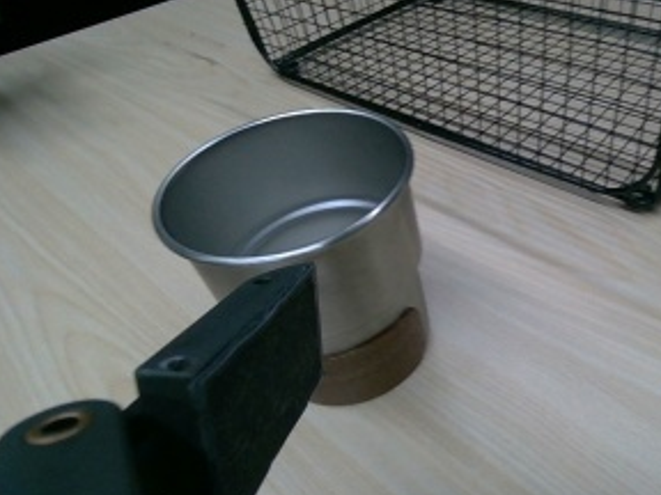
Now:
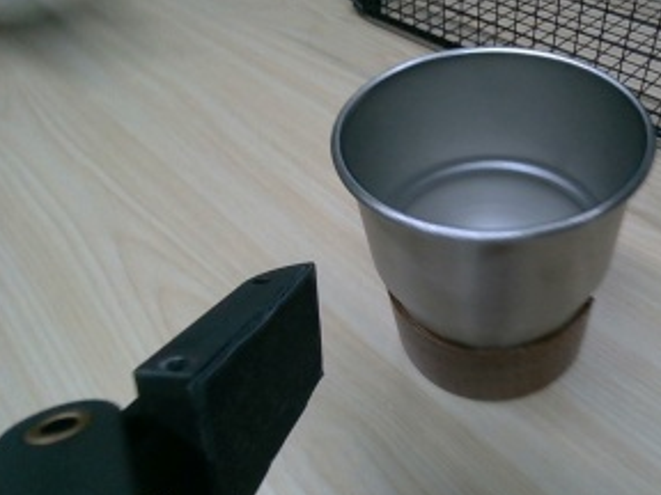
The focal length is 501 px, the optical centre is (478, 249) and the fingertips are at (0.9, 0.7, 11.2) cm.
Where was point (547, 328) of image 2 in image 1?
[376, 329]
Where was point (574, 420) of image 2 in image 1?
[411, 416]
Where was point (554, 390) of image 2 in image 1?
[395, 392]
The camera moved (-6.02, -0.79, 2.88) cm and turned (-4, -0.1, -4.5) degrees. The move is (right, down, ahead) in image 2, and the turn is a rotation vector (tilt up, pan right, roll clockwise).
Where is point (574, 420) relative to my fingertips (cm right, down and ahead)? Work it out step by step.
Match in image 1: (411, 416)
Lens distortion: small
Corrected for the turn = (411, 416) rotated by (4, 0.1, 4.5) degrees = (402, 372)
Shift in x = 402 − 574 = -172 px
Pixels from centre = 402 − 478 = -76 px
Depth = (focal length × move right − pixels from centre × move ahead) / shift = (501 × (-6.02) − (-76) × 2.88) / (-172) = (-3016.02 − (-218.88)) / (-172) = -2797.14 / (-172) = 16.3 cm
Right of the camera = (x − centre x) × depth / focal length = (574 − 478) × 16.3 / 501 = 3.1 cm
Down from the camera = (y − centre y) × depth / focal length = (420 − 249) × 16.3 / 501 = 5.6 cm
Offset = (right, down, depth) − fingertips = (3.1, 5.6, 16.3) − (0.9, 0.7, 11.2) = (2.2, 4.9, 5.1) cm
If I closed now, would that point be between the fingertips? no
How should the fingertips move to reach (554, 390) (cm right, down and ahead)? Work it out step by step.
Match in image 1: (395, 392)
Lens distortion: small
Corrected for the turn = (395, 392) rotated by (4, 0.1, 4.5) degrees = (388, 348)
Shift in x = 388 − 554 = -166 px
Pixels from centre = 388 − 478 = -90 px
Depth = (focal length × move right − pixels from centre × move ahead) / shift = (501 × (-6.02) − (-90) × 2.88) / (-166) = (-3016.02 − (-259.2)) / (-166) = -2756.82 / (-166) = 16.6 cm
Right of the camera = (x − centre x) × depth / focal length = (554 − 478) × 16.6 / 501 = 2.5 cm
Down from the camera = (y − centre y) × depth / focal length = (390 − 249) × 16.6 / 501 = 4.7 cm
Offset = (right, down, depth) − fingertips = (2.5, 4.7, 16.6) − (0.9, 0.7, 11.2) = (1.6, 4.0, 5.4) cm
If I closed now, would that point be between the fingertips? no
